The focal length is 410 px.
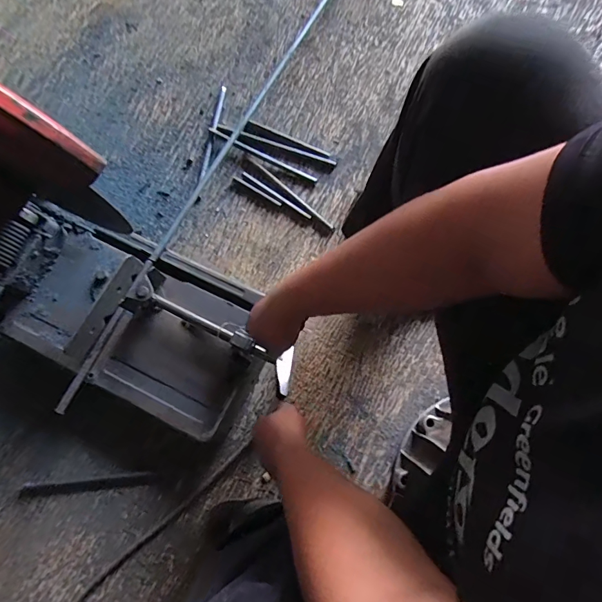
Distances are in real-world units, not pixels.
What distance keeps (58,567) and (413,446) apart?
0.58m

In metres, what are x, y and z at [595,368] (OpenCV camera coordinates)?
(0.137, 0.032, 0.189)

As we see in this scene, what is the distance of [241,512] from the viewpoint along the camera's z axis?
2.052 ft

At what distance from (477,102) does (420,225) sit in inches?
5.30

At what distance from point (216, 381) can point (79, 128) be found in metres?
0.62

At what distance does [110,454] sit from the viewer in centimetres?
67.1

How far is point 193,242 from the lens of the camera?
0.78m

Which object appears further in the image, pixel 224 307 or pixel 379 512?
pixel 224 307

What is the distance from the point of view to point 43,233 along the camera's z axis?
2.181 ft

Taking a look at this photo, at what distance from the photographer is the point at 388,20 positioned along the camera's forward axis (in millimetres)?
891

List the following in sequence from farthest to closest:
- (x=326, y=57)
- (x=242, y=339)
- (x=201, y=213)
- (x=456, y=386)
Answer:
1. (x=326, y=57)
2. (x=201, y=213)
3. (x=242, y=339)
4. (x=456, y=386)

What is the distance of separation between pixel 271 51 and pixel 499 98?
70.1cm

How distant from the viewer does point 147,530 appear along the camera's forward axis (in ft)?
2.13

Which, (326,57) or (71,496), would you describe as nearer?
(71,496)

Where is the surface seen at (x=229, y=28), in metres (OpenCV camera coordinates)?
(-0.157, -0.603, 0.900)

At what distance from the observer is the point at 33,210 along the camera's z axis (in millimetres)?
644

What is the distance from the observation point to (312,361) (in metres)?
0.71

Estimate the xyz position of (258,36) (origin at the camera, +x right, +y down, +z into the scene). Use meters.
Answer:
(-0.094, -0.578, 0.890)

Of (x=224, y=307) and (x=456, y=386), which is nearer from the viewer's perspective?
(x=456, y=386)

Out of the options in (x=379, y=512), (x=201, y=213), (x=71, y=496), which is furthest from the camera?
(x=201, y=213)

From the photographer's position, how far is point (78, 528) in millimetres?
650

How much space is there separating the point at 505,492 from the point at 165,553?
61.2 cm

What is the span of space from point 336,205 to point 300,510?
1.933 feet
